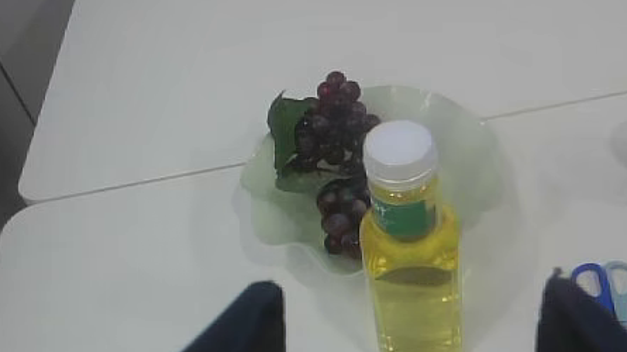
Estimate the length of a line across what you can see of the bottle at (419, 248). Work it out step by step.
True span ≈ 5.7 cm
Edges: (362, 250), (458, 247)
Span in the image = √((458 − 362)² + (250 − 247)²) = 96 px
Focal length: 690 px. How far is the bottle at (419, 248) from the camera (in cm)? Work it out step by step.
Depth = focal length × true span / span in the image = 690 × 5.7 / 96 = 41.0 cm
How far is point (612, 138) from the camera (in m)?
0.655
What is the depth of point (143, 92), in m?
0.766
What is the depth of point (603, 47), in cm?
76.0
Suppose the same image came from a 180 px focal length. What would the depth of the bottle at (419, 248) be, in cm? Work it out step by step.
Depth = focal length × true span / span in the image = 180 × 5.7 / 96 = 10.7 cm
